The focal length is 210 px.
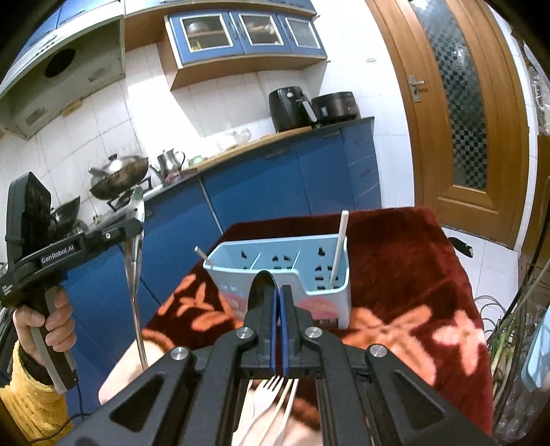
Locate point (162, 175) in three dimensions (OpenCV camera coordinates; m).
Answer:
(-0.619, -0.342, 0.998)

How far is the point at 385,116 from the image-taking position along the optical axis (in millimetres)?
1118

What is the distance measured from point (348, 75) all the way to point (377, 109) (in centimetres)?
33.3

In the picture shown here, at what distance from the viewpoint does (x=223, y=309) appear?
1.223ft

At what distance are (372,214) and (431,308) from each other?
0.290m

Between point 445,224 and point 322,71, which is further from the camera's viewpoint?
point 322,71

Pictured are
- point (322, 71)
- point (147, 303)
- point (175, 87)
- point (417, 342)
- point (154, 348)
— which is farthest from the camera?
point (322, 71)

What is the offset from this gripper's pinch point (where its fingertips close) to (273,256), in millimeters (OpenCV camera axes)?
(-4, -11, 174)

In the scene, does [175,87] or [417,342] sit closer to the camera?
[417,342]

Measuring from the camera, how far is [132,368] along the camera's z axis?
0.857ft

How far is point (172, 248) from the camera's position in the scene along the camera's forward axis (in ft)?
2.383

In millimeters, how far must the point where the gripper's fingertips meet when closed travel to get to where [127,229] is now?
165

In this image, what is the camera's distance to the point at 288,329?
0.272ft

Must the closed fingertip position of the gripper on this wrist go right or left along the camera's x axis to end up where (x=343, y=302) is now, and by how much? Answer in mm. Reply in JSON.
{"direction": "right", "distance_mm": 81}

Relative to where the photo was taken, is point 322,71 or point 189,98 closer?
point 189,98

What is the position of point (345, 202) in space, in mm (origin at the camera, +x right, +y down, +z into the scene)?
(439, -225, 1251)

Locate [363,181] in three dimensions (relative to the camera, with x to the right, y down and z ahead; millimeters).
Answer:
(602, -388, 1319)

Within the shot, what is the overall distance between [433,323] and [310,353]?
24.4cm

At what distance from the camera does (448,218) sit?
1.097 metres

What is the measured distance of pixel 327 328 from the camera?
0.263m

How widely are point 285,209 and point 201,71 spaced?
35.81 inches

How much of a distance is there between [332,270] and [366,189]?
1.295 metres

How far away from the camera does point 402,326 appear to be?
0.225m

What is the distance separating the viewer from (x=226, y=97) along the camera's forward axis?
1.117 meters

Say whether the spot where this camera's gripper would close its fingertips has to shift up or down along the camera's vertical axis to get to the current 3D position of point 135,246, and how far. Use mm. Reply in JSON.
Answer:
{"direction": "up", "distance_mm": 28}

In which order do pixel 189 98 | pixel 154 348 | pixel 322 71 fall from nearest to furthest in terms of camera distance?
pixel 154 348 → pixel 189 98 → pixel 322 71

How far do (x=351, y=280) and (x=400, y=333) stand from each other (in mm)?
127
